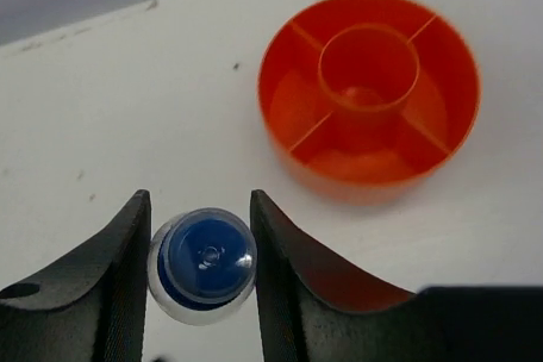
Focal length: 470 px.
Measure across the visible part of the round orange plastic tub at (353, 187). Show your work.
True span ≈ 14.8 cm
Edges: (315, 4), (420, 178)
Apparent span = √((420 − 315)² + (178 − 4)²) = 203 px
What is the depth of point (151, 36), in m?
0.500
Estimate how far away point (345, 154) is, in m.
0.348
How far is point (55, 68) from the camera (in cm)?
52.0
